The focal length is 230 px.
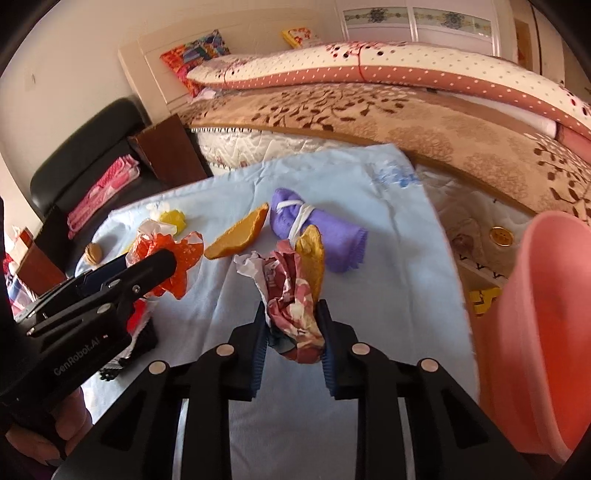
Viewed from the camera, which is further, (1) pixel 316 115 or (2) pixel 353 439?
(1) pixel 316 115

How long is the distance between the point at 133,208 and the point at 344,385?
0.37 metres

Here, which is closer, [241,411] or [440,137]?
[241,411]

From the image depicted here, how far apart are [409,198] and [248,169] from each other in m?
0.19

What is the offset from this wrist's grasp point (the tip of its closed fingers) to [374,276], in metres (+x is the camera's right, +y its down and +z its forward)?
(0.055, -0.019, 0.022)

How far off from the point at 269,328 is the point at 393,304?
8.3 cm

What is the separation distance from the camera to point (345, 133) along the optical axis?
1.101 feet

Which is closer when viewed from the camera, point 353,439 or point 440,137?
point 353,439

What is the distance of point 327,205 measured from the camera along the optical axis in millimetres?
207

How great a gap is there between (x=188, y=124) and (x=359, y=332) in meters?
0.89

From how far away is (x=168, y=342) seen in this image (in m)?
0.15

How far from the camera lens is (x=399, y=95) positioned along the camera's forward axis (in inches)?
14.08

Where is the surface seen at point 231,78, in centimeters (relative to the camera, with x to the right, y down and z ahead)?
(-25.2, -69.9, 70.4)

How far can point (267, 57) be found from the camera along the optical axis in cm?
60.1

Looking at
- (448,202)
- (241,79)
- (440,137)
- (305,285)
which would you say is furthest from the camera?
(241,79)

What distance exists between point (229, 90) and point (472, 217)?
3.409 ft

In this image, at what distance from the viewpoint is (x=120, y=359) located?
0.425 feet

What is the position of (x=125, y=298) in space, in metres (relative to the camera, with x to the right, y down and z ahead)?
(-0.084, 0.024, 0.089)

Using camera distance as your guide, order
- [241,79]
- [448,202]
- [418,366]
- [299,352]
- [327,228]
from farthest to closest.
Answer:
1. [241,79]
2. [448,202]
3. [327,228]
4. [299,352]
5. [418,366]

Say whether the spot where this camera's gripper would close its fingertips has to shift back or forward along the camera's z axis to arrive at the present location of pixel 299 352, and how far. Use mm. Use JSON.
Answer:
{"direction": "back", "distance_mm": 43}

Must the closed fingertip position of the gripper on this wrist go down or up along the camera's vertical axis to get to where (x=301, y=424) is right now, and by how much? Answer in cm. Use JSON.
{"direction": "down", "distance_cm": 6.2}

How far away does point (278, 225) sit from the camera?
187 millimetres

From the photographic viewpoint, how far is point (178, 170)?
75.1 cm

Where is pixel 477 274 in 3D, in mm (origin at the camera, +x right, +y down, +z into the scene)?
(339, 44, 316)

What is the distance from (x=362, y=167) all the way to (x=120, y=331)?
0.24 m

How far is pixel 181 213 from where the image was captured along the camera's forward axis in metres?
0.24

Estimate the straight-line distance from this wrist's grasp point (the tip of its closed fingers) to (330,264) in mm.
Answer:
47
